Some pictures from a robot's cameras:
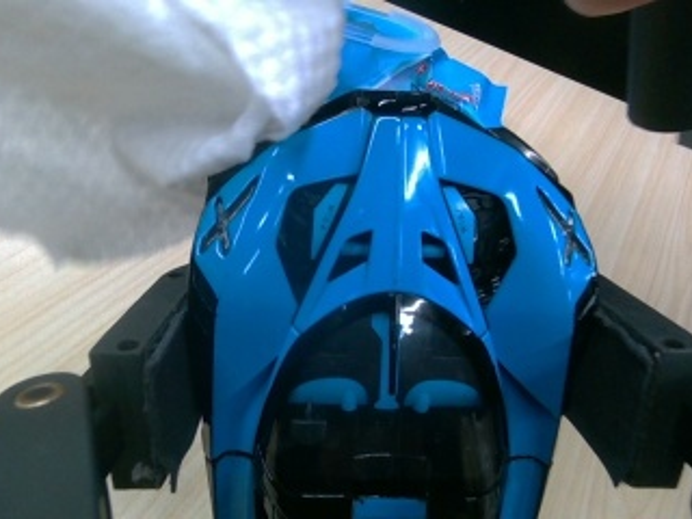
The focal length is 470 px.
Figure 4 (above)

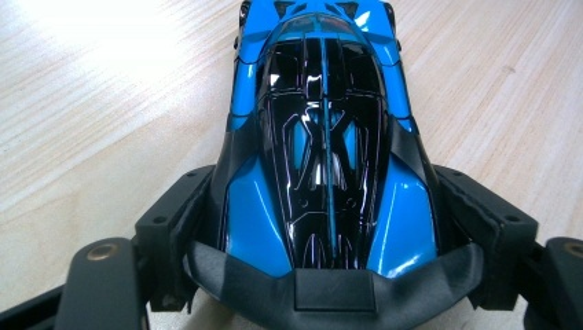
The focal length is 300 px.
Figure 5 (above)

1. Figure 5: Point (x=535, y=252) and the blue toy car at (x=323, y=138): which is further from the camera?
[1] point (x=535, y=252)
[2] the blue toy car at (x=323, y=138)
[2]
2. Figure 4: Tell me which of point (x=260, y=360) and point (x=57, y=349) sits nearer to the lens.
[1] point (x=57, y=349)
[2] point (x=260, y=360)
[2]
